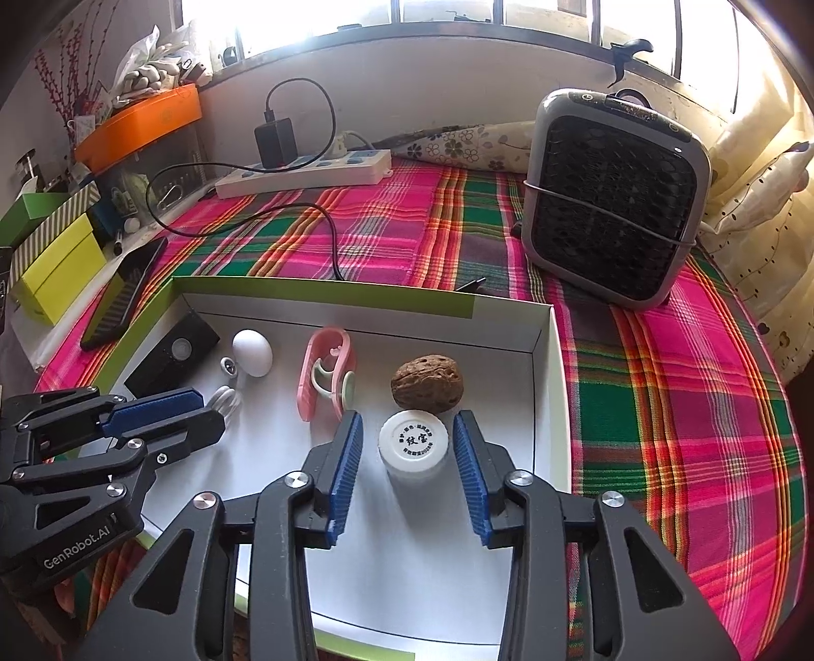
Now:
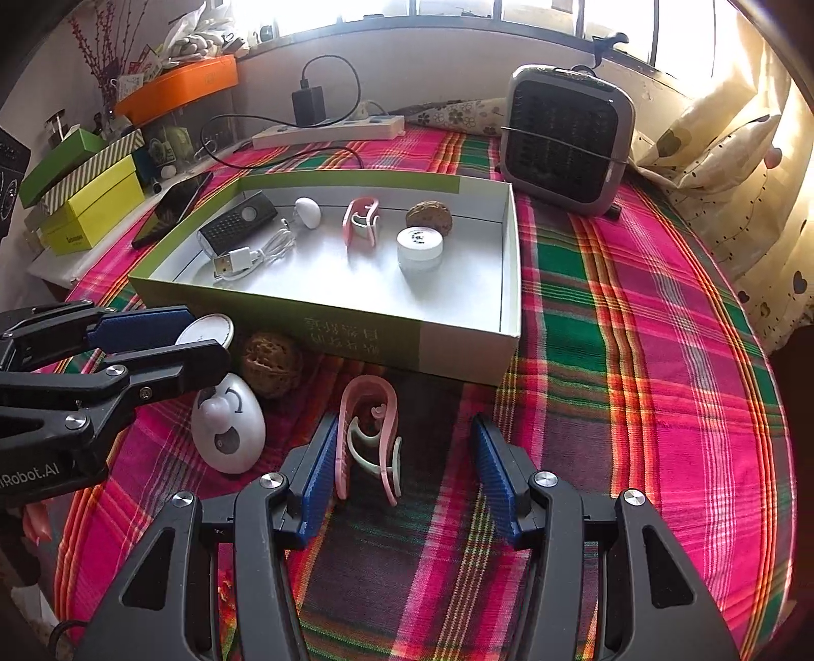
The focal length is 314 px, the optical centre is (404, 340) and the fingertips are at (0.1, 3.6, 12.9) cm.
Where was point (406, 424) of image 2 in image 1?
out of view
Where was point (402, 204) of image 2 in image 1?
[387, 328]
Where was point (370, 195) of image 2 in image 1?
[339, 324]
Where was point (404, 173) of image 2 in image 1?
[389, 283]
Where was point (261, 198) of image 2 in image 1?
[196, 321]
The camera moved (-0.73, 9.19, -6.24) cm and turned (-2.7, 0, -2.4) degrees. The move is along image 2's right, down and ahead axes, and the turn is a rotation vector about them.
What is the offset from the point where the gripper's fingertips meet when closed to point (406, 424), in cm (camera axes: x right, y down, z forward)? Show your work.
Same point in image 1: out of view, so can't triangulate
Estimated depth ~ 12.8 cm
Right of the camera = (x - centre x) * depth / focal length = (406 - 404) * 12.8 / 314 = 0.1 cm
Down from the camera = (y - centre y) * depth / focal length = (424 - 340) * 12.8 / 314 = 3.4 cm
Offset = (right, down, depth) - fingertips = (0.1, 3.4, 12.8) - (0.1, 3.6, 12.9) = (0.0, -0.2, -0.1) cm
Between the fingers? yes
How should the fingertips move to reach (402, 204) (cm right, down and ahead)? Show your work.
Same point in image 1: (387, 328)
Lens distortion: too large to triangulate
Estimated depth ~ 22.7 cm
Right of the camera ~ -0.2 cm
Down from the camera ~ -10.6 cm
Offset = (right, down, depth) - fingertips = (-0.2, -10.6, 22.7) - (0.1, 3.6, 12.9) = (-0.3, -14.2, 9.8) cm
Between the fingers? no
